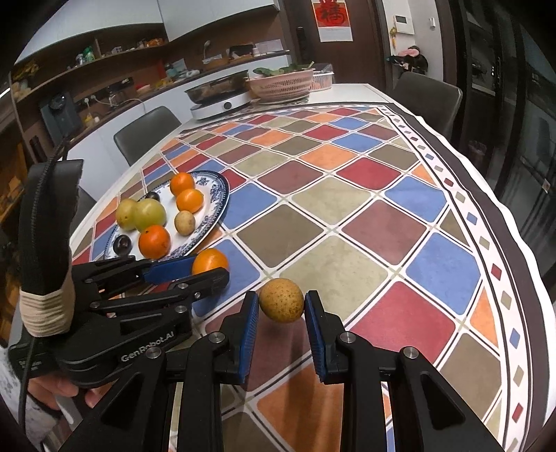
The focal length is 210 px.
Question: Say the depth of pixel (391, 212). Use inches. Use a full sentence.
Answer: The depth of pixel (391, 212) is 8.0 inches.

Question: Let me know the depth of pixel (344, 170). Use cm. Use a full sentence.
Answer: From the viewpoint of this photo, pixel (344, 170) is 26.7 centimeters away.

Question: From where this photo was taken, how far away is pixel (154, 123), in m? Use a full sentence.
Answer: Pixel (154, 123) is at a depth of 0.774 meters.

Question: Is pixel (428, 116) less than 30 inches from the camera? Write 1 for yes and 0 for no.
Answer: 1

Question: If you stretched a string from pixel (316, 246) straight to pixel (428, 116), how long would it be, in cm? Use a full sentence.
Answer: The distance from pixel (316, 246) to pixel (428, 116) is 53.8 centimeters.

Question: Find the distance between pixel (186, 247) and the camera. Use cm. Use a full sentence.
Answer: Measured from the camera, pixel (186, 247) is 20.7 centimeters away.

